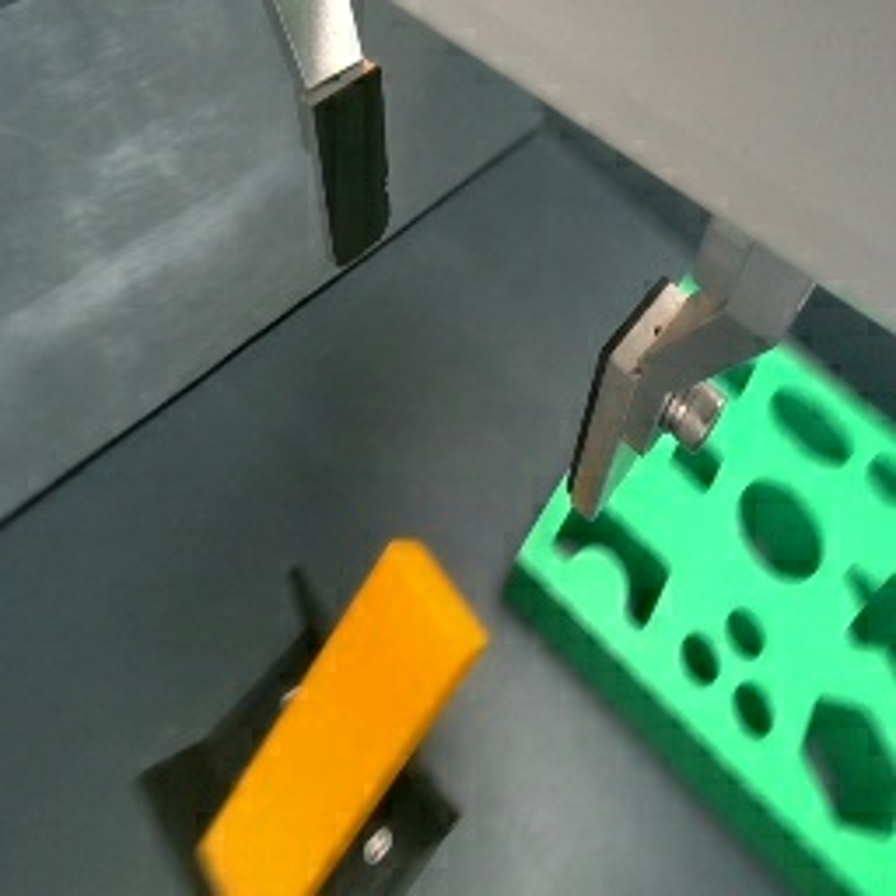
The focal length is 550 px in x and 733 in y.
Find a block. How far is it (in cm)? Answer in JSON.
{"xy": [407, 638], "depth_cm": 22.9}
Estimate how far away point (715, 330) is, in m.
0.094
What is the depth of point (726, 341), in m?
0.094
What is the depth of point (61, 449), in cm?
35.8
